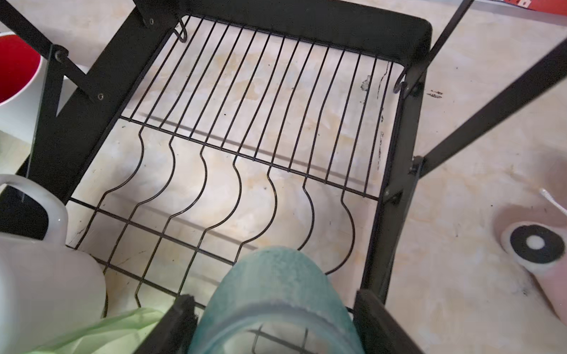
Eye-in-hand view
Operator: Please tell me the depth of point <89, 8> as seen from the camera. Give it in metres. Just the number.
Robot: 0.343
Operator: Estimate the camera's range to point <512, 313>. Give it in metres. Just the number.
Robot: 0.209
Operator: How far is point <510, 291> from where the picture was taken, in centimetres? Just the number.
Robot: 21.4
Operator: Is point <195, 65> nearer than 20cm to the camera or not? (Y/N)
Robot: N
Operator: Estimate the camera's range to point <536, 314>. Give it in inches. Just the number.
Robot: 8.2
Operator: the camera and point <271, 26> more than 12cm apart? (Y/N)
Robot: Y
